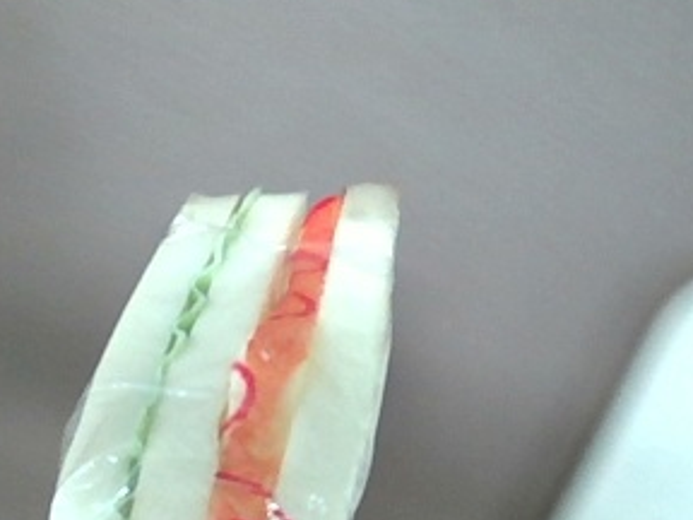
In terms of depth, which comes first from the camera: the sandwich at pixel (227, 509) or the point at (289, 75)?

The sandwich at pixel (227, 509) is closest.

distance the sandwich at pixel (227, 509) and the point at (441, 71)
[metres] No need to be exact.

It's about 0.19m.

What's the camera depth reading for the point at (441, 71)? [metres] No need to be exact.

The camera is 0.29m from the point at (441, 71).

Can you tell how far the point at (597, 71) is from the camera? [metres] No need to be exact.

I'd estimate 0.30m.

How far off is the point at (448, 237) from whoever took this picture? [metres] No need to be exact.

I'd say 0.30m.

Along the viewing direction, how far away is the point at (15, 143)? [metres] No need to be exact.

Somewhere near 0.29m.

